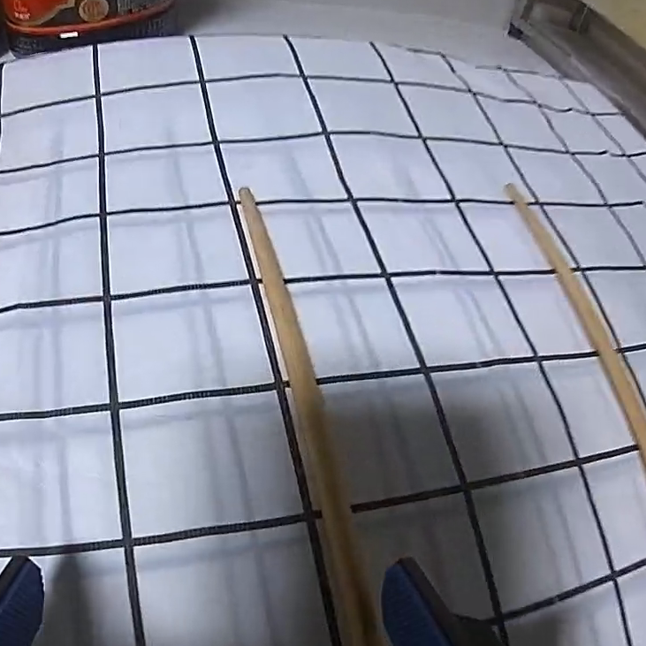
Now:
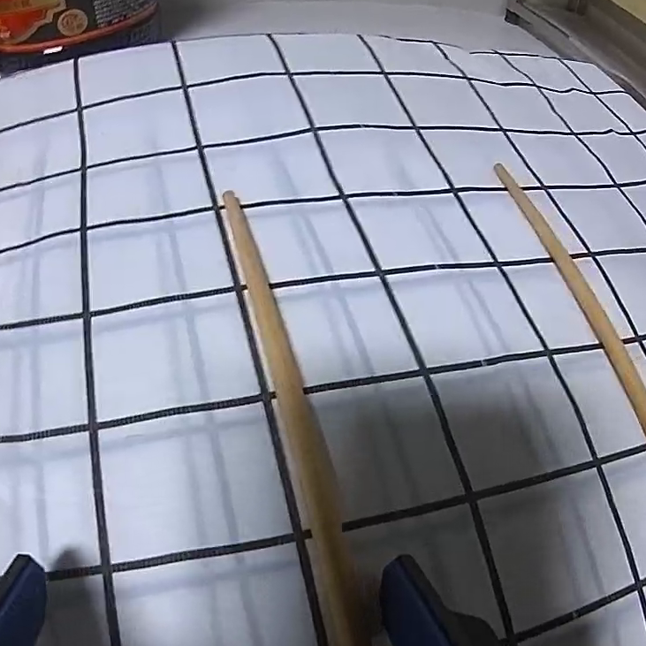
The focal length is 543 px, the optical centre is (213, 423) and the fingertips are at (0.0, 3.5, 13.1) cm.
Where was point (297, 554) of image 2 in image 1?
[308, 532]
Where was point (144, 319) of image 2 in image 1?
[163, 306]
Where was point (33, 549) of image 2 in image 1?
[52, 525]
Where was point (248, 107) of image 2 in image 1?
[263, 106]
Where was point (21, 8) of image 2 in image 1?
out of view
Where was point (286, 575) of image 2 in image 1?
[298, 551]
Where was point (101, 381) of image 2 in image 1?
[121, 363]
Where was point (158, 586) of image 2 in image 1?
[178, 559]
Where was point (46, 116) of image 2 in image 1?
[64, 100]
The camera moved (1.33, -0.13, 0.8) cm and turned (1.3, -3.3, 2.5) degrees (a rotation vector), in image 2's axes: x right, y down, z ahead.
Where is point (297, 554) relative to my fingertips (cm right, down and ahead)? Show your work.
Match in image 1: (308, 532)
Lens distortion: small
Corrected for the turn = (308, 532) rotated by (-1.3, 3.3, -2.5) degrees = (346, 541)
Disparity in x = 346 − 297 = 49 px
Pixels from centre = 346 − 213 = 133 px
Depth = (focal length × move right − pixels from centre × move ahead) / disparity = (543 × 1.33 − 133 × 0.8) / 49 = (722.19 − 106.4) / 49 = 615.79 / 49 = 12.6 cm
Right of the camera = (x − centre x) × depth / focal length = (297 − 213) × 12.6 / 543 = 1.9 cm
Down from the camera = (y − centre y) × depth / focal length = (554 − 423) × 12.6 / 543 = 3.0 cm
Offset = (right, down, depth) − fingertips = (1.9, 3.0, 12.6) − (0.0, 3.5, 13.1) = (1.9, -0.5, -0.5) cm
Between the fingers? maybe
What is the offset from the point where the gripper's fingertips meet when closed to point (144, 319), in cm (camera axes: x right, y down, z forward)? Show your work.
Match in image 1: (163, 306)
Lens distortion: small
Corrected for the turn = (163, 306) rotated by (-1.3, 3.3, -2.5) degrees = (190, 321)
Disparity in x = 190 − 144 = 46 px
Pixels from centre = 190 − 213 = -23 px
Depth = (focal length × move right − pixels from centre × move ahead) / disparity = (543 × 1.33 − (-23) × 0.8) / 46 = (722.19 − (-18.4)) / 46 = 740.59 / 46 = 16.1 cm
Right of the camera = (x − centre x) × depth / focal length = (144 − 213) × 16.1 / 543 = -2.0 cm
Down from the camera = (y − centre y) × depth / focal length = (319 − 423) × 16.1 / 543 = -3.1 cm
Offset = (right, down, depth) − fingertips = (-2.0, -3.1, 16.1) − (0.0, 3.5, 13.1) = (-2.0, -6.6, 3.0) cm
Between the fingers? no
